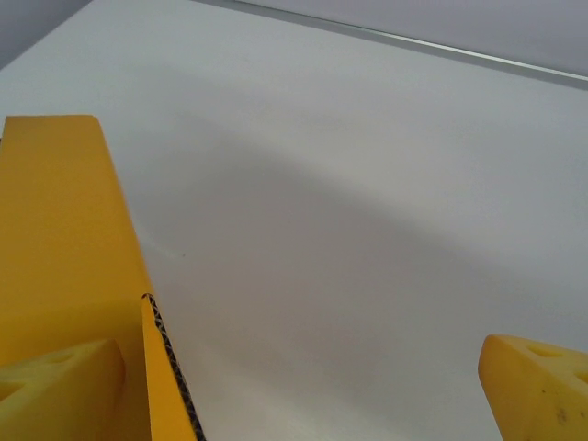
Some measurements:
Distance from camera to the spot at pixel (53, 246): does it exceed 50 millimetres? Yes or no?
yes
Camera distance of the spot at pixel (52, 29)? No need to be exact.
57 centimetres
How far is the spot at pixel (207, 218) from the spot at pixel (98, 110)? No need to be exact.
23 centimetres
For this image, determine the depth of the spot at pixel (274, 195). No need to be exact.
34 centimetres
